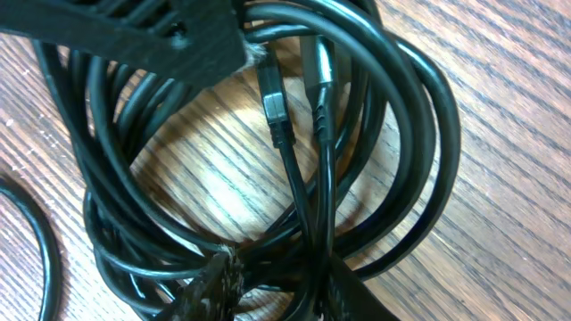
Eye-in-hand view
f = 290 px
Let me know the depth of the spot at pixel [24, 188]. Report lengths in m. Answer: 0.125 m from the camera.
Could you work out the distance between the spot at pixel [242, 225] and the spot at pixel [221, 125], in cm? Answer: Looks like 4.2 cm.
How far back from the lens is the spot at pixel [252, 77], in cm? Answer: I'd estimate 11.8 cm.
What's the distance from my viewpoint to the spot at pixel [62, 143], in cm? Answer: Roughly 12.4 cm.
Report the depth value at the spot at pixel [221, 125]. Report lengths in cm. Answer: The spot at pixel [221, 125] sits about 11.9 cm away.
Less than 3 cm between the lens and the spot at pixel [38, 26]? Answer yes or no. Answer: No
